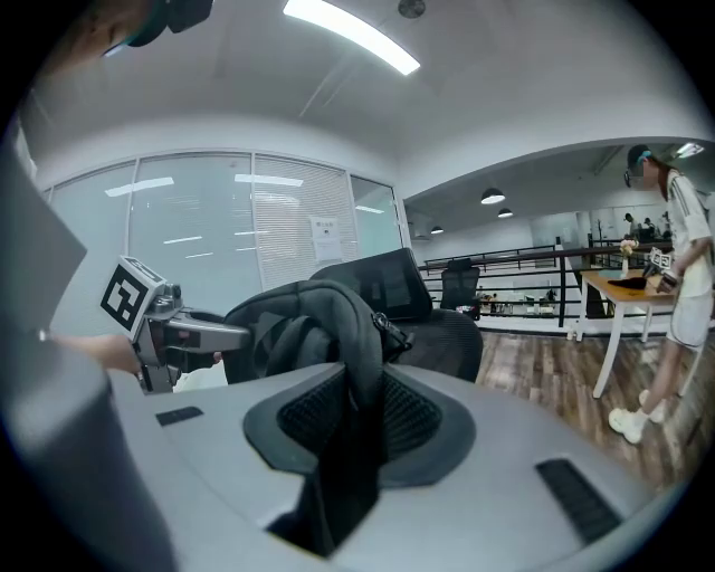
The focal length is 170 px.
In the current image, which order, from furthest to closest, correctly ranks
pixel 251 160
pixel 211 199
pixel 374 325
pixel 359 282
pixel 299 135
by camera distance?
pixel 299 135 > pixel 251 160 > pixel 211 199 > pixel 359 282 > pixel 374 325

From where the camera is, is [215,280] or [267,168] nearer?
[215,280]

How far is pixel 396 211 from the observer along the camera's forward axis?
2515 mm

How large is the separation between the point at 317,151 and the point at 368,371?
7.430 ft

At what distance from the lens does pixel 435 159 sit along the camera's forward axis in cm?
199.6

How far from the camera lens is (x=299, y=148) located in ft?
4.967

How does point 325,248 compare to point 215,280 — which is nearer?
point 215,280

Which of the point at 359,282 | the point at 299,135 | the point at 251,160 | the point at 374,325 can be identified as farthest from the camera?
the point at 299,135

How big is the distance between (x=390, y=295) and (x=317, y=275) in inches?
8.97

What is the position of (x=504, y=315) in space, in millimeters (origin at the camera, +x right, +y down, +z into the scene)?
(2113, 508, 2023)

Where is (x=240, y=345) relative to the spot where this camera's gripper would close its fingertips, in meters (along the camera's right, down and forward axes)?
(-0.137, 0.024, 0.063)

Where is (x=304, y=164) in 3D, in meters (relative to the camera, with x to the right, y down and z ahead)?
(-0.613, -1.259, 1.558)

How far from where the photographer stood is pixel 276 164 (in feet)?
4.505

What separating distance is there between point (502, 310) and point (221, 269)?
3398 millimetres

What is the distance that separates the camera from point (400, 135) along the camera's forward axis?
88.42 inches

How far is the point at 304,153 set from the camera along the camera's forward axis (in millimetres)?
1546

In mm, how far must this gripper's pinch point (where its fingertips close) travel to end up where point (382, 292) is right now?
292

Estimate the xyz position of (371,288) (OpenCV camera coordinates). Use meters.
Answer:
(0.025, 0.019, 0.415)

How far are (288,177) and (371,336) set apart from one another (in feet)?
6.171

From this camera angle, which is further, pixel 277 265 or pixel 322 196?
pixel 322 196

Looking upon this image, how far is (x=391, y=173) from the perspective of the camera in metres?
2.424

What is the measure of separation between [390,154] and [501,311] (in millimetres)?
3062

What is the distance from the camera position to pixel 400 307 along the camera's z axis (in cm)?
36.1

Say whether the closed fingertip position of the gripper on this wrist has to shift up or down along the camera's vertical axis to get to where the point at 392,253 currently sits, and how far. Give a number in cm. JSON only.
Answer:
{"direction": "up", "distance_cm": 12.2}

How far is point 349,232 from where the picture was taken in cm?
188.8

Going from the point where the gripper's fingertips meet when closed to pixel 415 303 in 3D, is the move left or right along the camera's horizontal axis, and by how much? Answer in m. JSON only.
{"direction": "right", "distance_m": 0.116}

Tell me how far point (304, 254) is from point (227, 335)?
4.859 feet
